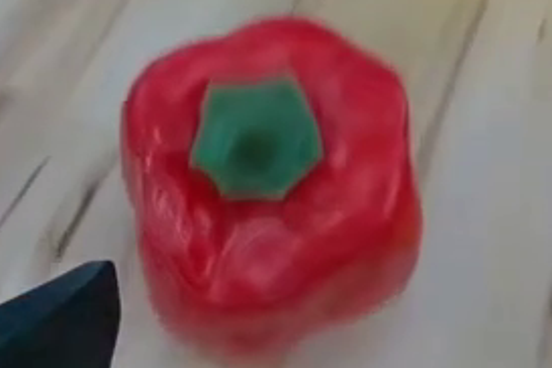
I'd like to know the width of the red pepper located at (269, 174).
Approximately 6.5 cm.

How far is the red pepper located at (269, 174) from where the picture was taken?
Maybe 14.0 cm.

